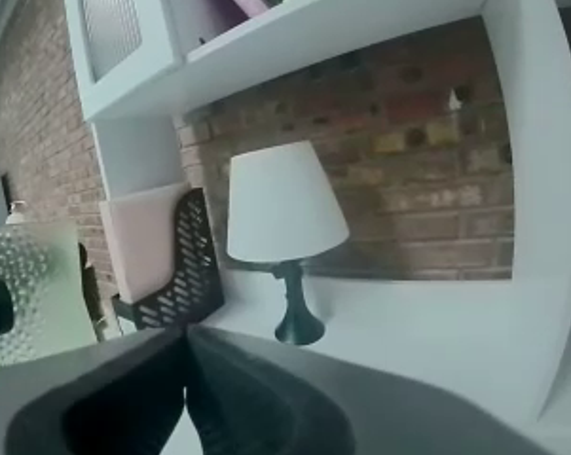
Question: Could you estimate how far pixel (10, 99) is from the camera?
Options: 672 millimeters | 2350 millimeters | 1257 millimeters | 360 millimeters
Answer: 1257 millimeters

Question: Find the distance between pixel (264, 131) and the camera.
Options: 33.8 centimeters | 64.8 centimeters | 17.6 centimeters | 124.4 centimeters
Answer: 64.8 centimeters

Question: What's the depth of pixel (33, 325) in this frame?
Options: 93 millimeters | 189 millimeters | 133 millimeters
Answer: 93 millimeters

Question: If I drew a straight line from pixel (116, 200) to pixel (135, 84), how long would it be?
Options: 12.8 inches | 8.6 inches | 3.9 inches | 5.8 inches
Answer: 8.6 inches

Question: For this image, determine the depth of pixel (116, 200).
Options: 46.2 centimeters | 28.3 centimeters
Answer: 46.2 centimeters

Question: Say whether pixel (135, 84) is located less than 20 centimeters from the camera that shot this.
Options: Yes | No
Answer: No

